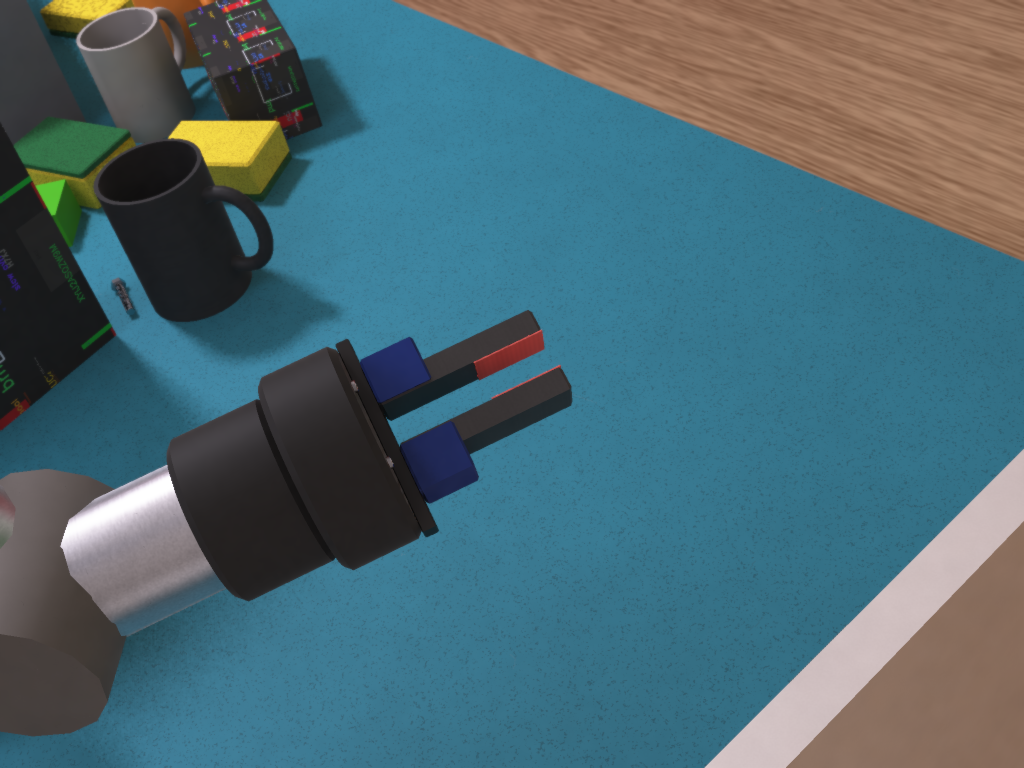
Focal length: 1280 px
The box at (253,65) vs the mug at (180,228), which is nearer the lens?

the mug

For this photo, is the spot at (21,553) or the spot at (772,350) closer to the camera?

the spot at (21,553)

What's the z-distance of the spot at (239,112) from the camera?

around 0.981 m

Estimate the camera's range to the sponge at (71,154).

around 0.987 m

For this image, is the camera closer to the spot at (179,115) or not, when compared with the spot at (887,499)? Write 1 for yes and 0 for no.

0

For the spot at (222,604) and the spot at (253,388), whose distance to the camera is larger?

the spot at (253,388)

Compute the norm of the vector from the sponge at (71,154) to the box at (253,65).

around 0.161 m

